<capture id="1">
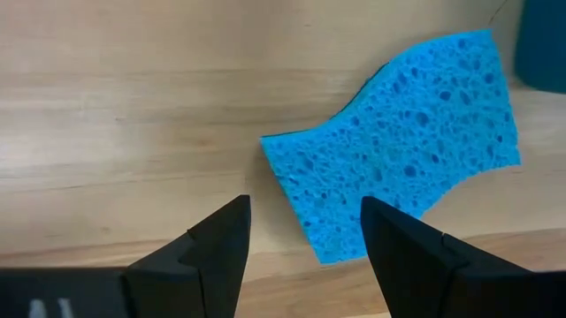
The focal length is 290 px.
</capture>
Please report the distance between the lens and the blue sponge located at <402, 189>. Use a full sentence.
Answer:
The blue sponge located at <402, 189> sits 13 cm from the camera.
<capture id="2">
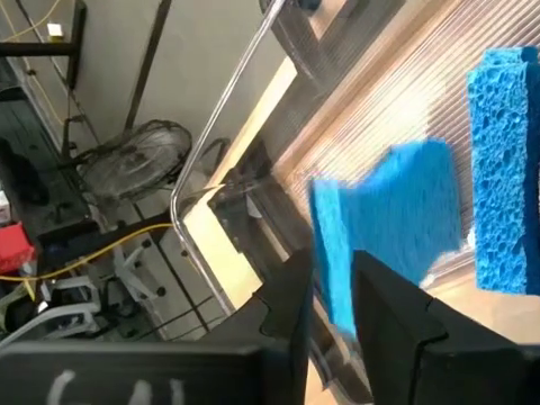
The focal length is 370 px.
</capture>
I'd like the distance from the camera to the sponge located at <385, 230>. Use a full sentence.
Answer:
The sponge located at <385, 230> appears at a camera distance of 15 cm.
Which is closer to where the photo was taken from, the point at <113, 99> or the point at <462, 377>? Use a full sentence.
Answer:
When the point at <113, 99> and the point at <462, 377> are compared by distance to the camera, the closer is the point at <462, 377>.
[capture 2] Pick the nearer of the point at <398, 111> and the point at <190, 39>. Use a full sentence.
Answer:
Measured from the camera, the closer of the point at <398, 111> and the point at <190, 39> is the point at <398, 111>.
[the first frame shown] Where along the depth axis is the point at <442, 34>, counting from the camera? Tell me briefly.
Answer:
The point at <442, 34> is at a depth of 13 cm.
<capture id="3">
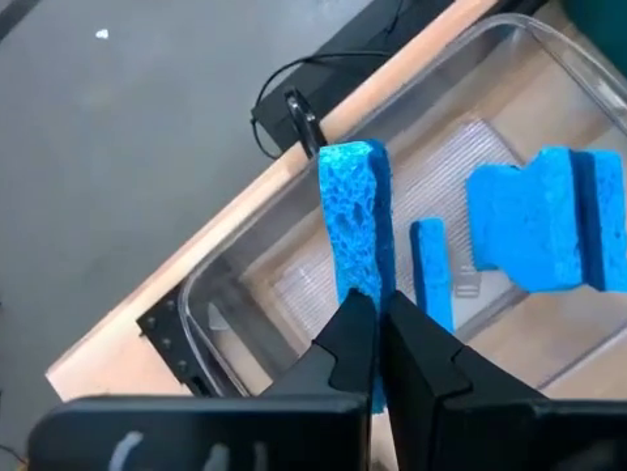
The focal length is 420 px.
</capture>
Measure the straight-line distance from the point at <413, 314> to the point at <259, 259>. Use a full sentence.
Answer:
In the real scene, the point at <413, 314> and the point at <259, 259> are separated by 25 cm, point to point.
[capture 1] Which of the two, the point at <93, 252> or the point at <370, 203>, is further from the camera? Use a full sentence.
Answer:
Out of the point at <93, 252> and the point at <370, 203>, the one further from the camera is the point at <93, 252>.
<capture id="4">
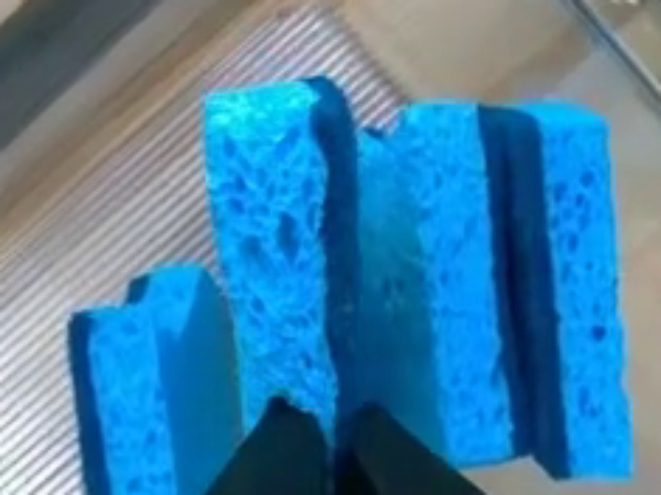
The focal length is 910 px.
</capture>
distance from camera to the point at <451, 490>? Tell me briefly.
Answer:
The point at <451, 490> is at a depth of 8 cm.
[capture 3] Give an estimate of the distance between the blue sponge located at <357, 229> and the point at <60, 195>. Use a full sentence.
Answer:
The blue sponge located at <357, 229> and the point at <60, 195> sit about 154 cm from each other.
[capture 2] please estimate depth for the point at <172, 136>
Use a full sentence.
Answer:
The point at <172, 136> lies at roughly 181 cm from the camera.
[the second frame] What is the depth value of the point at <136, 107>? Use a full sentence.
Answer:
From the lens, the point at <136, 107> is about 229 cm away.
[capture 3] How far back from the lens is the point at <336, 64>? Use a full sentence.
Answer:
The range from the camera to the point at <336, 64> is 67 cm.
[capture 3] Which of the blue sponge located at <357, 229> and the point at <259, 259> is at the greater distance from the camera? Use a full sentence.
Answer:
Checking the blue sponge located at <357, 229> against the point at <259, 259>, the farther from the camera turns out to be the point at <259, 259>.
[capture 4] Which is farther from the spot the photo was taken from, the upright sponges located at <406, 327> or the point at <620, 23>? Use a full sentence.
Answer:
Of the upright sponges located at <406, 327> and the point at <620, 23>, the one farther from the camera is the point at <620, 23>.
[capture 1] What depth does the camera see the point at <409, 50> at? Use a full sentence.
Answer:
By my estimate, the point at <409, 50> is 11 cm from the camera.
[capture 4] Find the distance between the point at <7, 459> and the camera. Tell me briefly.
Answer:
The point at <7, 459> sits 26 cm from the camera.
